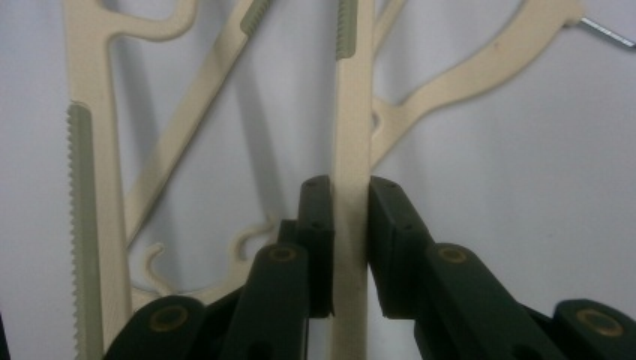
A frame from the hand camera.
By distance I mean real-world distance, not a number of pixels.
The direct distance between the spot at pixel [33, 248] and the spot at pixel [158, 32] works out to 5 inches.
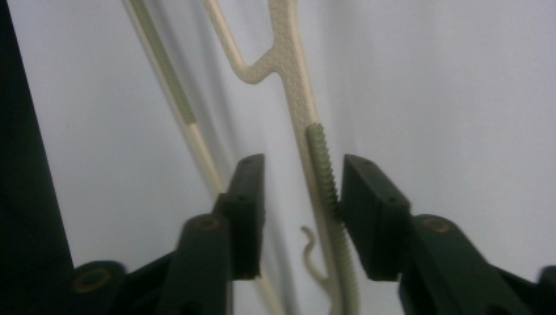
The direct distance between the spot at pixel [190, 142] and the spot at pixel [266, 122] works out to 2 inches.
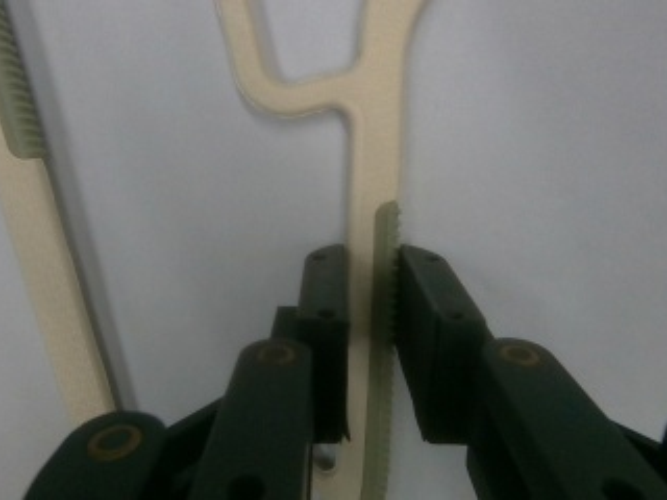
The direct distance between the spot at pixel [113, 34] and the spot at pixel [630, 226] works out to 5 inches.
